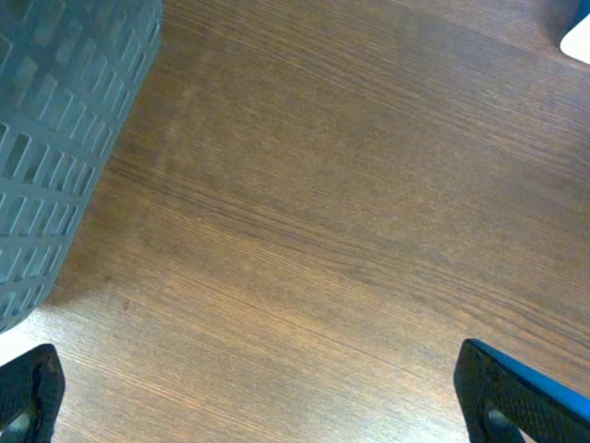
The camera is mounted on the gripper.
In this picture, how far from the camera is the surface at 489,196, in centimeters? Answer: The depth is 40.7 centimeters.
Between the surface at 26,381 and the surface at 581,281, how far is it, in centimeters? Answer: Straight line: 46.6 centimeters.
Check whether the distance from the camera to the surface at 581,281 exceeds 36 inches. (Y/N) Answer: N
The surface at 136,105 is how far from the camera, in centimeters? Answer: It's roughly 38.7 centimeters from the lens.
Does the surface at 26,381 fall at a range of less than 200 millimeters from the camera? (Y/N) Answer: Y
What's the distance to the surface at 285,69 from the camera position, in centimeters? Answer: Looks like 40.2 centimeters.
